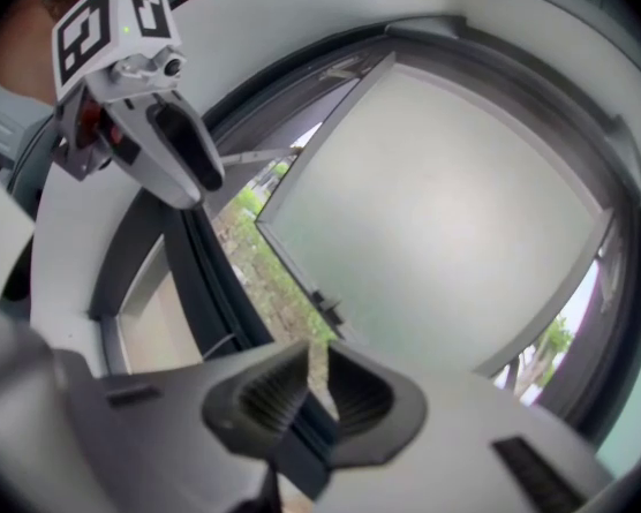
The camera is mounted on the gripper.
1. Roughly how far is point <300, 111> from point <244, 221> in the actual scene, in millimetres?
~1840 millimetres
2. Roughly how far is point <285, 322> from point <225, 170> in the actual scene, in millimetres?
~1497 millimetres
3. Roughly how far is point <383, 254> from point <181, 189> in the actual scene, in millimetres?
~420 millimetres
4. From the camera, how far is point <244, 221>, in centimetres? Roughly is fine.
~204 centimetres
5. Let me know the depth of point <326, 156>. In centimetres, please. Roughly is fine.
~51 centimetres
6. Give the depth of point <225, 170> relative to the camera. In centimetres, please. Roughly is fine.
~42 centimetres
